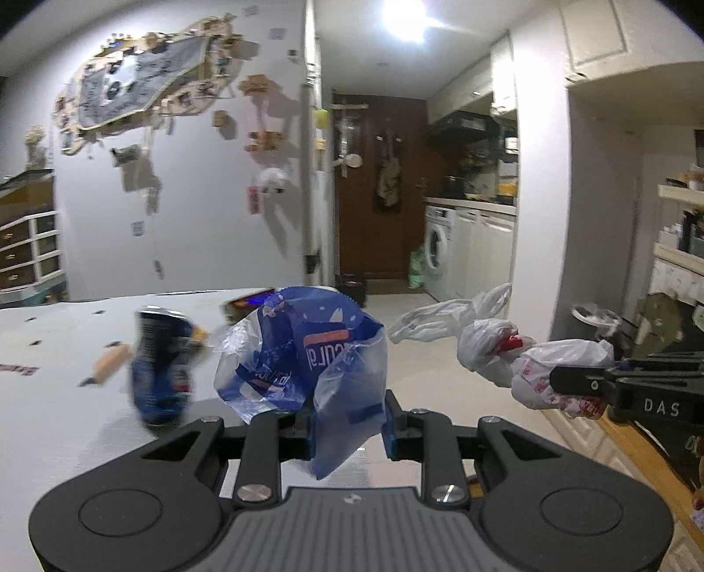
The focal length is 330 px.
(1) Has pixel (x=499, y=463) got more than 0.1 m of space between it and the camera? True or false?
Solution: False
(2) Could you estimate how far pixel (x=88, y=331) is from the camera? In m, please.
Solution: Around 0.47 m
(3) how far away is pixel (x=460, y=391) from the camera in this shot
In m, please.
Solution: Around 1.62 m
